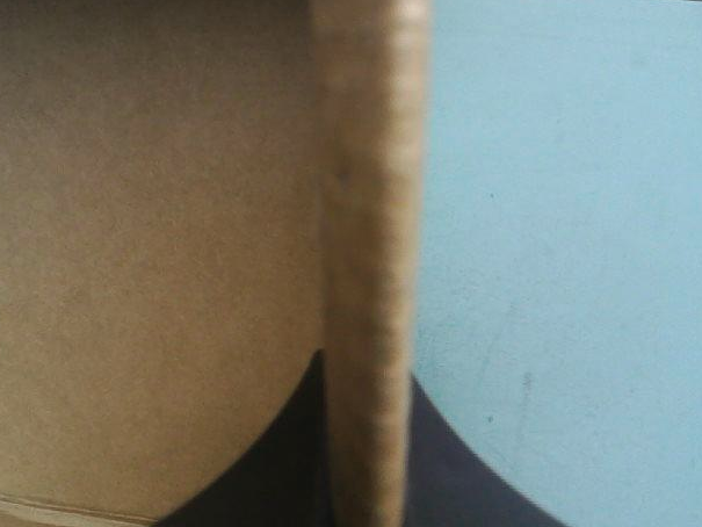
the surface at column 415, row 336 distance from the surface at column 572, row 396: 11.4 cm
the surface at column 673, row 56 depth from viewpoint: 48.8 cm
range to the surface at column 520, row 276: 43.4 cm
the surface at column 556, row 262 z distance from camera: 43.6 cm
the surface at column 572, row 396 camera range: 40.3 cm
the surface at column 415, row 336 distance to camera: 42.8 cm
